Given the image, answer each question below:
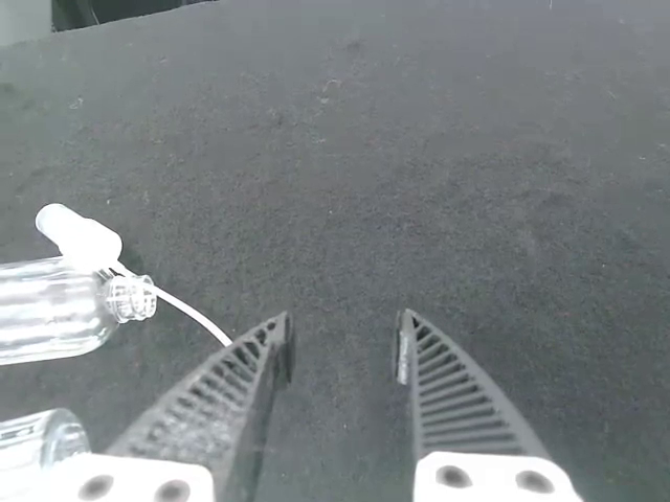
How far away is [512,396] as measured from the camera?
182mm

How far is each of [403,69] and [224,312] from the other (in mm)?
197

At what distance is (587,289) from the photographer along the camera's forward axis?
8.11 inches

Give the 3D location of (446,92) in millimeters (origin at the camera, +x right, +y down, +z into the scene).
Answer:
(73, -94, 291)

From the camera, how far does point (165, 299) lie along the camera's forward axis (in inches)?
8.29

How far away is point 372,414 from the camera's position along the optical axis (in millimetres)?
182

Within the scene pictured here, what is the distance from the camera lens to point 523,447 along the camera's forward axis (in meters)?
0.09

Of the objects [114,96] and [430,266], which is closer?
[430,266]

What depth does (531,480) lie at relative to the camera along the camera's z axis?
0.258 ft

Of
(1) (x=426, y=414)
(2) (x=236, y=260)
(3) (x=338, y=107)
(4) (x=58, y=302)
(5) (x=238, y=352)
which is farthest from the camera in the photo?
(3) (x=338, y=107)

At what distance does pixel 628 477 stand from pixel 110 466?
0.17 m

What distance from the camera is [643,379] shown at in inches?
7.17

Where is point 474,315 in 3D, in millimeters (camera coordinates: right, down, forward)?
(63, 30, 203)

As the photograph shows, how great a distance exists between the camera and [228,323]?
20.9 centimetres

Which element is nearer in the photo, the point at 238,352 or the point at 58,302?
the point at 238,352

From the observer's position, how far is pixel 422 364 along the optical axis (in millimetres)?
116

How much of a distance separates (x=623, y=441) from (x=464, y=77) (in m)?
0.22

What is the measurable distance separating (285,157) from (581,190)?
0.15m

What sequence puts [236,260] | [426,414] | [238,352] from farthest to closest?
1. [236,260]
2. [238,352]
3. [426,414]

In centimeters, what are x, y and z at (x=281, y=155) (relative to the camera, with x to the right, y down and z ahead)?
(-2.7, -5.1, 27.0)

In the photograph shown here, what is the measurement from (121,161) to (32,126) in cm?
7.8

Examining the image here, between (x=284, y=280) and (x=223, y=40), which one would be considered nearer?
(x=284, y=280)

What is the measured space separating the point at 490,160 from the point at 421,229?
0.06 m
